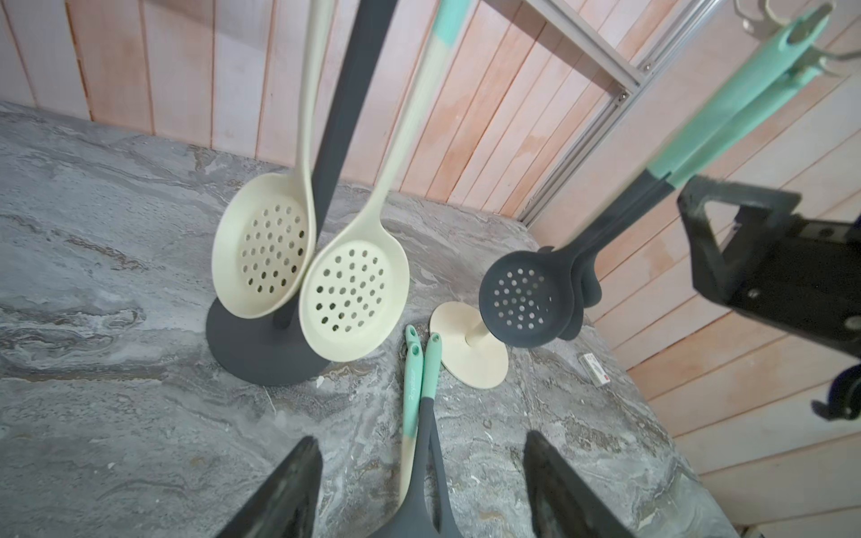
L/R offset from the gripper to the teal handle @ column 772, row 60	right 23 centimetres
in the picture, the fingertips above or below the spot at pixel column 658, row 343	below
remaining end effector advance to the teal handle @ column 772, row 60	17 centimetres
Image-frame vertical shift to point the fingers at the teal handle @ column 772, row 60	up
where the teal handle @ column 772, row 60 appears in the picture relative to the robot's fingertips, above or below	above
